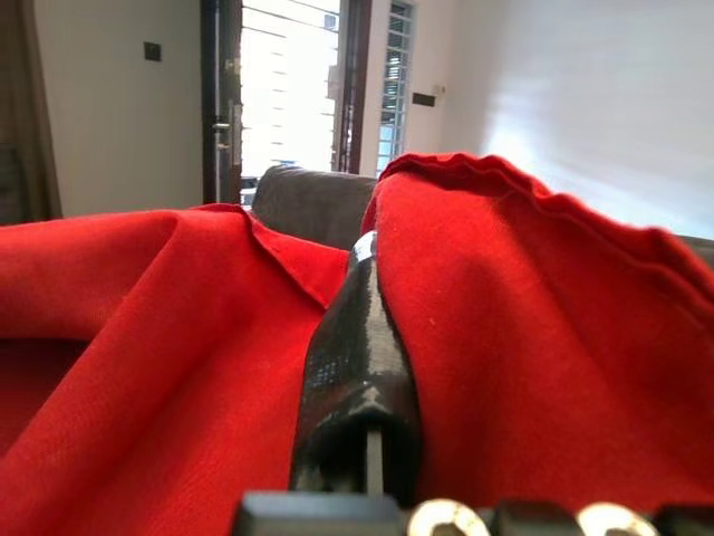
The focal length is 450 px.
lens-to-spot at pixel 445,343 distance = 6.1 centimeters
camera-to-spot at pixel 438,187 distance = 8.3 centimeters
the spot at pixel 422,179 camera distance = 8.6 centimeters
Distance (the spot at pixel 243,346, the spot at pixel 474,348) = 5.7 centimeters
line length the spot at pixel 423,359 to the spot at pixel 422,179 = 3.9 centimeters
